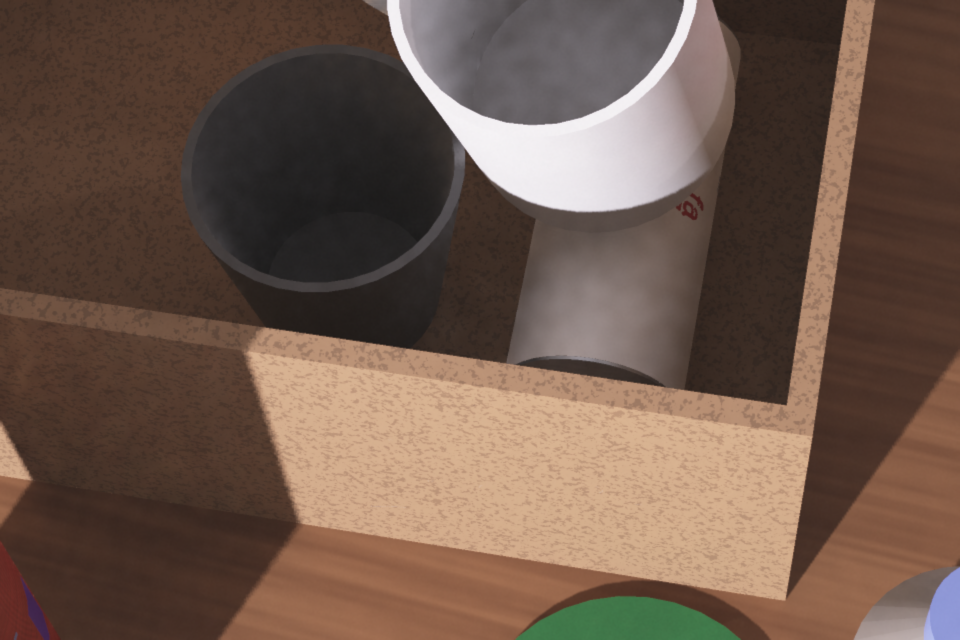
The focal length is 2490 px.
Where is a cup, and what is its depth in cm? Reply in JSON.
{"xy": [328, 193], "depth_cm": 78.4}
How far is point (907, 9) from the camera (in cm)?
82.4
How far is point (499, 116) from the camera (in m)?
0.73
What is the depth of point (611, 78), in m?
0.72
